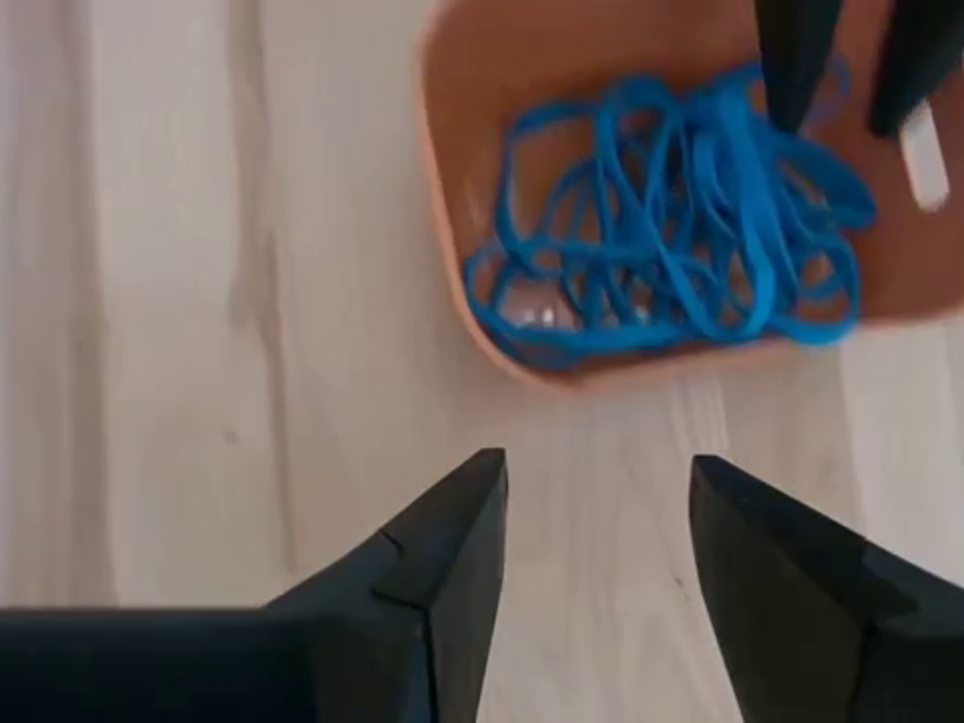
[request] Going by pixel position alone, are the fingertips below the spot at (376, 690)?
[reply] No.
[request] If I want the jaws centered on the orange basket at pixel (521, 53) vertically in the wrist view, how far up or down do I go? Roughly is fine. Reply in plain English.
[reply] Go 74 mm up.
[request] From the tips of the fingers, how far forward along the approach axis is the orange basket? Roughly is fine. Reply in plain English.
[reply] 105 mm from the fingertips.
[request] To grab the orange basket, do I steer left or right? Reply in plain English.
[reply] I'd say left.
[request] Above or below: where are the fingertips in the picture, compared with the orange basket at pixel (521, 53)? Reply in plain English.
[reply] In the picture, the fingertips are below the orange basket at pixel (521, 53).
